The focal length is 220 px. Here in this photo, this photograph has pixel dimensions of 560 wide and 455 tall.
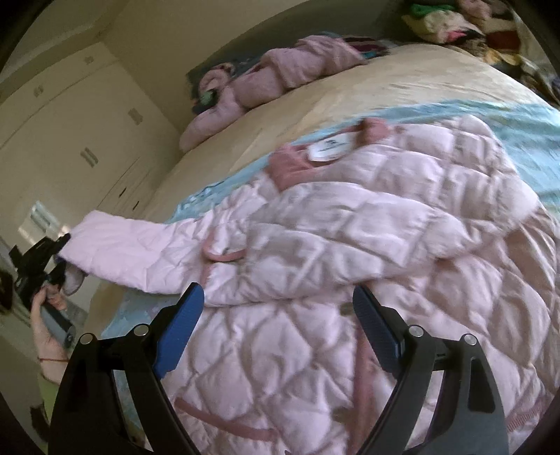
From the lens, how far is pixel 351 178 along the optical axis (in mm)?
236

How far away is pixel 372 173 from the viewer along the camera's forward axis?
22.7 centimetres

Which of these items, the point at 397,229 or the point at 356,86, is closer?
the point at 397,229

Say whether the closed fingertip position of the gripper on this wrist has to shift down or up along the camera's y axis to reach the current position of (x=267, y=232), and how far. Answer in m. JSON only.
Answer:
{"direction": "up", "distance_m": 0.034}

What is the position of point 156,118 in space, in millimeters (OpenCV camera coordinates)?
(-1490, -1347, 2034)

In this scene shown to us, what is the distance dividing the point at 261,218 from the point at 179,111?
8.253 feet

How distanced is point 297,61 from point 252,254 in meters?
1.159

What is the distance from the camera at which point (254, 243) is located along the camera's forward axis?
0.269 meters

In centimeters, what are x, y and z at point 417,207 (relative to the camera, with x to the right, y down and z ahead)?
(14.1, -2.4, 18.6)

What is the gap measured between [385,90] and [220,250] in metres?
0.658

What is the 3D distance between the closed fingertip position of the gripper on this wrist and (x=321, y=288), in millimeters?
76

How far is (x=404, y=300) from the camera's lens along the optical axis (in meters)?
0.155

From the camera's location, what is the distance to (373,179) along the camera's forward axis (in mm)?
225

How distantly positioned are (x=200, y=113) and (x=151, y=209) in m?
0.835

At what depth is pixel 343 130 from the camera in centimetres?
39.1

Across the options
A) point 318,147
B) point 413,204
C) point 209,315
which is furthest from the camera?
point 318,147

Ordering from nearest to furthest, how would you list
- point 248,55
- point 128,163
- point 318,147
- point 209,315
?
point 209,315, point 318,147, point 248,55, point 128,163

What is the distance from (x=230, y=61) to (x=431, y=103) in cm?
162.8

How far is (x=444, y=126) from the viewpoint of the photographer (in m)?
0.209

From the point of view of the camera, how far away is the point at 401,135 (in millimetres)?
226

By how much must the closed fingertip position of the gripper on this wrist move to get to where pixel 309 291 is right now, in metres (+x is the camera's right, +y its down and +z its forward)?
(0.028, 0.021, 0.069)

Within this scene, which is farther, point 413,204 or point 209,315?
point 209,315

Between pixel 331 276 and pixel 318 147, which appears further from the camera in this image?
pixel 318 147

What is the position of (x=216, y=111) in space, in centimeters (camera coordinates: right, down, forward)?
(-41.9, -78.3, 122.7)

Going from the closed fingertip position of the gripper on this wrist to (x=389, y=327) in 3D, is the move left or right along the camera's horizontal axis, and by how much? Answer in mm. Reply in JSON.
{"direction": "right", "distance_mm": 43}

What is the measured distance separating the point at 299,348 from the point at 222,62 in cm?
180.5

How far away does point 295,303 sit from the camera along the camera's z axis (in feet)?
0.688
